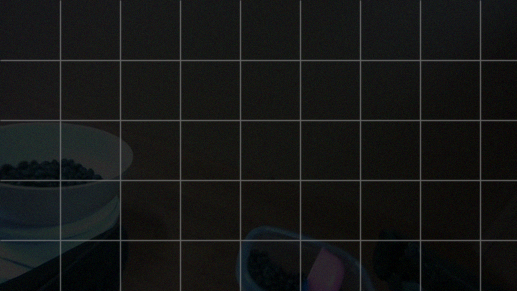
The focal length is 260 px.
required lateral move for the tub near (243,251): left
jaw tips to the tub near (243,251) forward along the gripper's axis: 15 cm
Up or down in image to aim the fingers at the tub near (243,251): down
